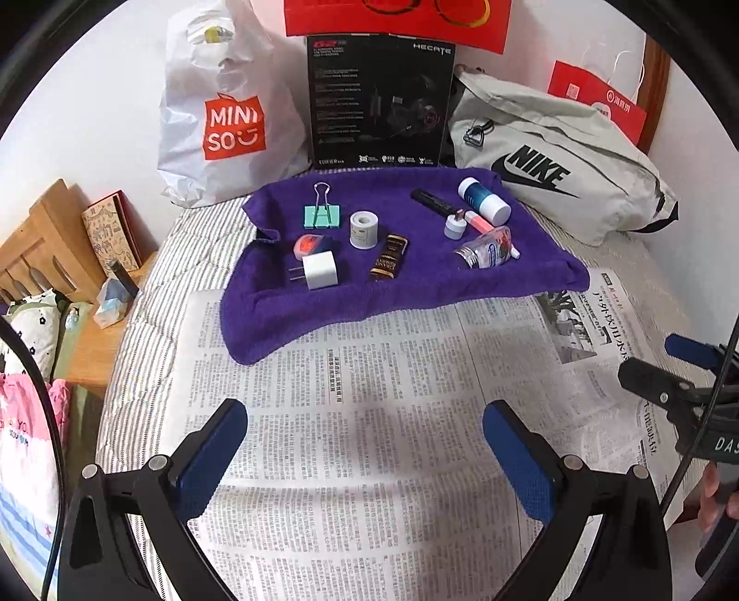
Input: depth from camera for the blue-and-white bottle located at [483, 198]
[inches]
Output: 12.7 inches
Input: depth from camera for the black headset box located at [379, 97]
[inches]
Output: 12.6 inches
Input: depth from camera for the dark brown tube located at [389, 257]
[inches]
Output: 11.0 inches
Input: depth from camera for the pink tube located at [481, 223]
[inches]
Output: 12.5 inches
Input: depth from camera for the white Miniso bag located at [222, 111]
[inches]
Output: 9.8 inches
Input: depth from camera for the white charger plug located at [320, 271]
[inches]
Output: 9.9 inches
